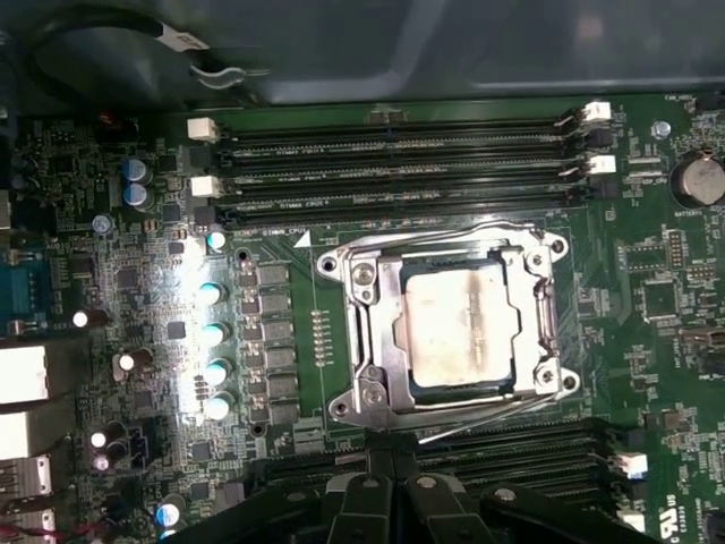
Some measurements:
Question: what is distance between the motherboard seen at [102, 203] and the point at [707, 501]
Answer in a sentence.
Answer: They're about 28.1 centimeters apart.

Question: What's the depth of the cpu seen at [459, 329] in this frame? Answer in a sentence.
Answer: It's about 17.4 centimeters away.

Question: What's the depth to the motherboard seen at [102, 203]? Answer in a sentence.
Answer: I'd say 16.9 centimeters.

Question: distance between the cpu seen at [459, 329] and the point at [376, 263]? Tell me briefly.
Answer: Around 4.1 centimeters, point to point.

